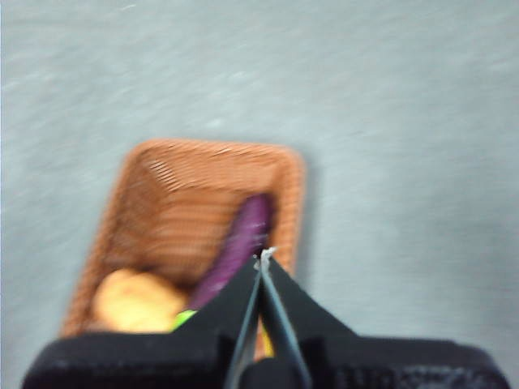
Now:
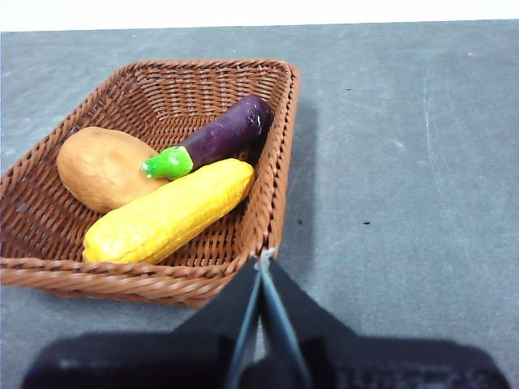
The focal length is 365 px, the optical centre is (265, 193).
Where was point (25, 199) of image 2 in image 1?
hidden
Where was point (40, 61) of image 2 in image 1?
[40, 61]
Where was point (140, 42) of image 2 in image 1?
[139, 26]
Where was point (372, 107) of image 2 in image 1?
[375, 170]
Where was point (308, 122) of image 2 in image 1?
[312, 191]
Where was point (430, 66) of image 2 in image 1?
[446, 98]
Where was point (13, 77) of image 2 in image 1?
[19, 93]
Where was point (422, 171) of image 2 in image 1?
[405, 270]
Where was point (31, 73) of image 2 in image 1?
[35, 86]
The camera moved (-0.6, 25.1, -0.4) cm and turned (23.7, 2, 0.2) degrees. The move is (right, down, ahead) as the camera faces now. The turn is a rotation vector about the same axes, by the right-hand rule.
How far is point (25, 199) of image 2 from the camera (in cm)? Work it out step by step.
In image 1: hidden, so can't triangulate
Depth ≈ 24.9 cm
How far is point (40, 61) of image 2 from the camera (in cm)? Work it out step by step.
In image 1: (40, 61)
Lens distortion: small
Without the rotation = (40, 61) rotated by (-23.7, -2, -0.2) degrees = (36, 217)
Parallax in y = 217 - 61 = 156 px
Pixels from centre = 217 - 193 = 24 px
Depth = (focal length · move down - pixels from centre · move ahead) / parallax = (365 · 25.1 - 24 · (-0.4)) / 156 = (9161.5 - (-9.6)) / 156 = 9171.1 / 156 = 58.8 cm
